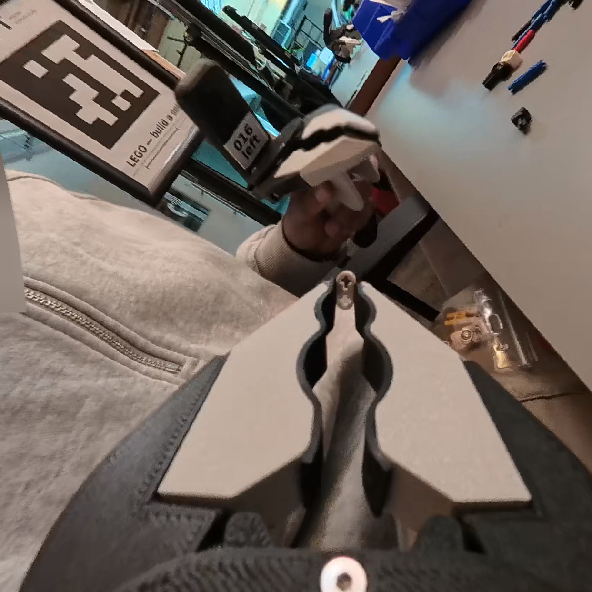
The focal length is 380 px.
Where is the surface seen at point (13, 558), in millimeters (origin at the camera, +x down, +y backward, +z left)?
(104, -162, 109)

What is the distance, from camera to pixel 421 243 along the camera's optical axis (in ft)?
1.05

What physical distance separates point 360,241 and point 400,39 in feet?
1.23

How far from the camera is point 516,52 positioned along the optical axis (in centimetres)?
24.5

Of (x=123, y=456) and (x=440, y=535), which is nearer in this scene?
(x=440, y=535)

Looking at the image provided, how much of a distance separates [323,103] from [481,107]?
1.31 metres

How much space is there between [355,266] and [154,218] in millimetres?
207

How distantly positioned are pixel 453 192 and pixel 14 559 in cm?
28.5

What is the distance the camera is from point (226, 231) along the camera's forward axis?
5.18 meters

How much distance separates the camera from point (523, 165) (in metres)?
0.19

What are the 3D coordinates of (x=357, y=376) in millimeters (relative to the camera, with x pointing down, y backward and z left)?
(47, -218, -37)

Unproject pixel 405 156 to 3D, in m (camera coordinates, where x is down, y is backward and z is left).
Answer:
(-0.136, -0.375, -0.110)

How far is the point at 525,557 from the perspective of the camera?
0.05 metres

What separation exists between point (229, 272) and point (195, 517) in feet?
0.94

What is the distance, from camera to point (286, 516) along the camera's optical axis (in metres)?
0.07

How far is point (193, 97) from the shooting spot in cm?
32.1

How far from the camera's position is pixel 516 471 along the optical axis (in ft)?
0.20

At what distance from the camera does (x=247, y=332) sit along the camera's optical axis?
11.53 inches

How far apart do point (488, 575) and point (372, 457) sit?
27 millimetres
